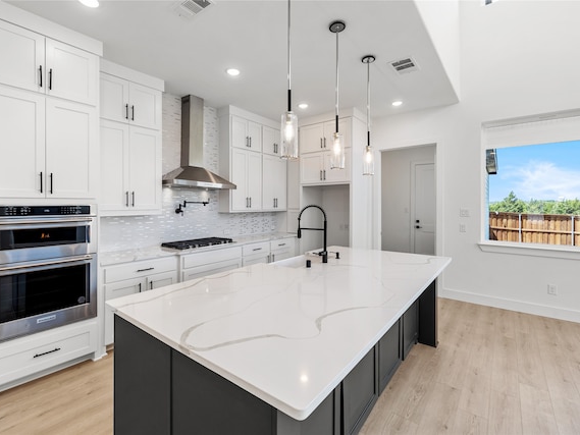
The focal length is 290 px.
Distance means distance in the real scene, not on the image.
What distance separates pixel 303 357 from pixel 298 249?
4.10 metres

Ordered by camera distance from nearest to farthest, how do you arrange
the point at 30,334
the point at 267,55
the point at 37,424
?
1. the point at 37,424
2. the point at 30,334
3. the point at 267,55

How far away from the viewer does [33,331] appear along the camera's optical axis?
2.10 meters

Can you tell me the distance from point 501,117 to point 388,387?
3.55 m

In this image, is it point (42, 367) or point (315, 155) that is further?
point (315, 155)

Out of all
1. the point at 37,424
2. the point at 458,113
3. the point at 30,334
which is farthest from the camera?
the point at 458,113

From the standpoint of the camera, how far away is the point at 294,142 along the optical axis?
6.34 ft

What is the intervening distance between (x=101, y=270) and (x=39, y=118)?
129cm

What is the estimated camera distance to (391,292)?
5.29ft

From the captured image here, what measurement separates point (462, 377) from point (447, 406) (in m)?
0.44

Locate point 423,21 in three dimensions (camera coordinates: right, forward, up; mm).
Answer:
(1026, 2316, 1511)

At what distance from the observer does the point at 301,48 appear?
2.61 metres

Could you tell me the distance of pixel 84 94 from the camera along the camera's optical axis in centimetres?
236

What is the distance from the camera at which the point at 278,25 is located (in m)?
2.28

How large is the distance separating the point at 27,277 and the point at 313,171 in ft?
12.1

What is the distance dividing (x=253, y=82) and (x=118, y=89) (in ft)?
4.57

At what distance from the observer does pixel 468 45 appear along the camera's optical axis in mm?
3997

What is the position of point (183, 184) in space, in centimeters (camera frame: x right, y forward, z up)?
(-122, 334, 38)

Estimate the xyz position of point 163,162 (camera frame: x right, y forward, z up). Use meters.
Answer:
(-1.58, 3.60, 0.69)

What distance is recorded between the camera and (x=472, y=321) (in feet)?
11.3

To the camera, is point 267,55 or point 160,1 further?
point 267,55

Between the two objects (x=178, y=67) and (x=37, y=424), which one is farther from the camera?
(x=178, y=67)

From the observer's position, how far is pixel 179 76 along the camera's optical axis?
316 centimetres
